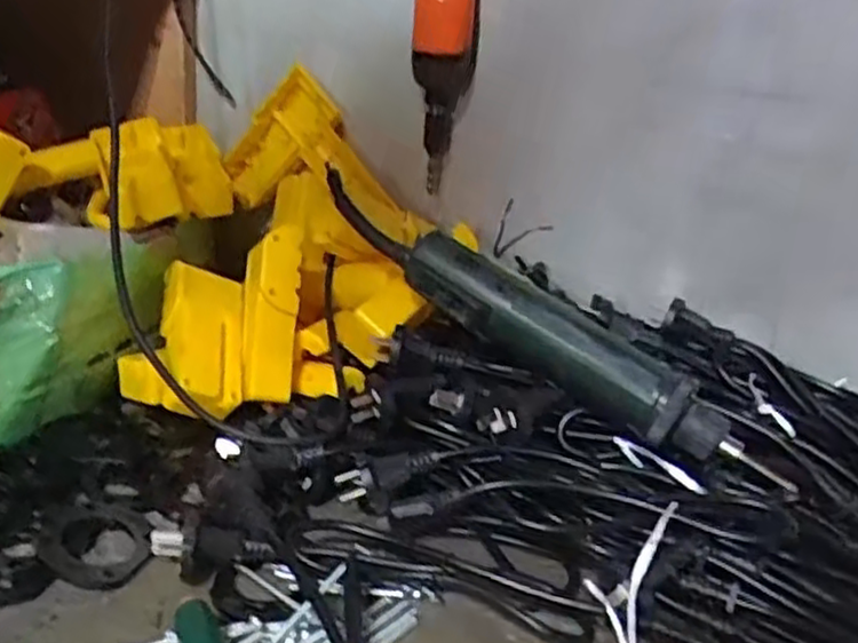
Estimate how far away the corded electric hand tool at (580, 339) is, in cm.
49.8
